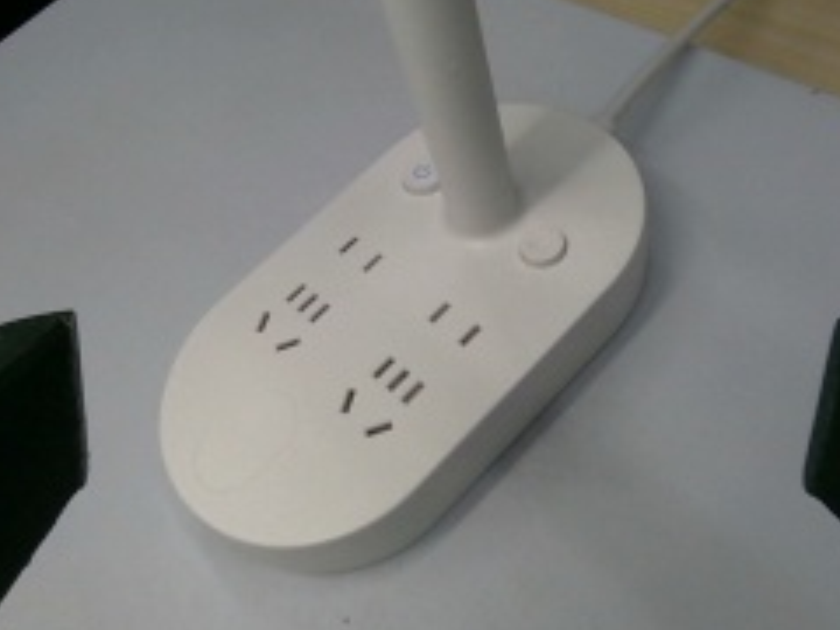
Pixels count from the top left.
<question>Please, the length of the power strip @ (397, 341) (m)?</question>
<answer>approximately 0.174 m</answer>
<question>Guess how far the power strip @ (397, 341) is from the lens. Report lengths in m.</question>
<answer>approximately 0.229 m</answer>
